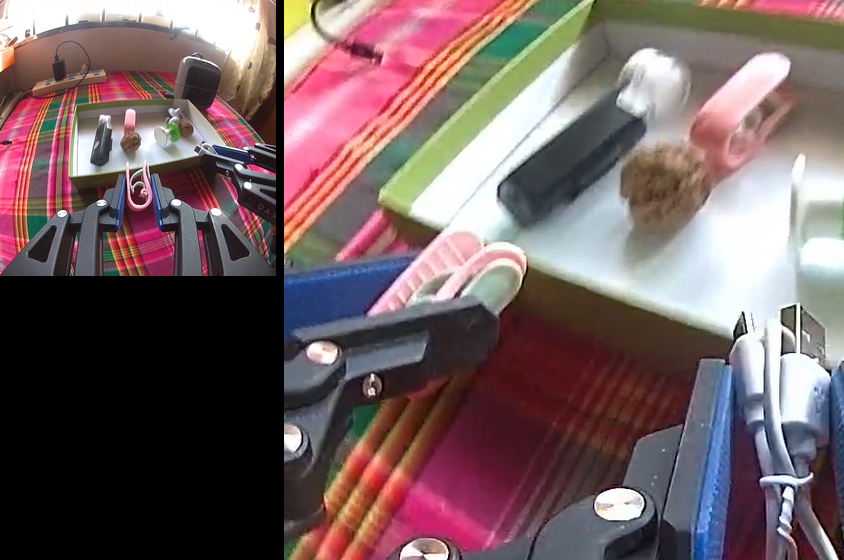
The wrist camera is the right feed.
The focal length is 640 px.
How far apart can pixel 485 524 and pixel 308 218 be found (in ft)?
0.612

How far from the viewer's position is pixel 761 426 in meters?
0.110

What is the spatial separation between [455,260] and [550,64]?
0.473ft

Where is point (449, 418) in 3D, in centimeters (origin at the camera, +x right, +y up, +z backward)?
(-3.9, -4.4, -20.4)

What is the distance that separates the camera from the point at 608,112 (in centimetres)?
23.3

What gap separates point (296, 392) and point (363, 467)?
99 millimetres

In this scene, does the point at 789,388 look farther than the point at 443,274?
No

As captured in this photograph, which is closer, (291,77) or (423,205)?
(423,205)

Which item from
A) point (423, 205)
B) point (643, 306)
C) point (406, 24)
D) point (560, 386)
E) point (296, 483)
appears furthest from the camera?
point (406, 24)

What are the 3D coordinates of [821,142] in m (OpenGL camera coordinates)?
(0.096, 0.052, -0.225)

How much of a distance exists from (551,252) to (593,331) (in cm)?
4.6

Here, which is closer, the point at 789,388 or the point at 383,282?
the point at 789,388

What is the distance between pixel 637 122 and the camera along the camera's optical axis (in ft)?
0.775

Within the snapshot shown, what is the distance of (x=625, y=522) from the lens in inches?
3.16

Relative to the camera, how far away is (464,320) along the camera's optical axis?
0.151 m

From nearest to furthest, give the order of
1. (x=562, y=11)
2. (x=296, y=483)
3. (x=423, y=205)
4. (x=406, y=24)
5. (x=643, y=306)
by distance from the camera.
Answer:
(x=296, y=483) < (x=643, y=306) < (x=423, y=205) < (x=562, y=11) < (x=406, y=24)

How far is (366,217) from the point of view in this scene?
0.286 m

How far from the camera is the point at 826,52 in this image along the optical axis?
0.747 feet

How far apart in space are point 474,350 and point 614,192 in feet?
0.349

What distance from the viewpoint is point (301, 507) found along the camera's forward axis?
102 millimetres

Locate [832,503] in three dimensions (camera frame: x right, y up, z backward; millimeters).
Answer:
(64, -58, -147)

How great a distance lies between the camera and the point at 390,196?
0.754 feet

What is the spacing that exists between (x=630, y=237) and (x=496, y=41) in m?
0.188
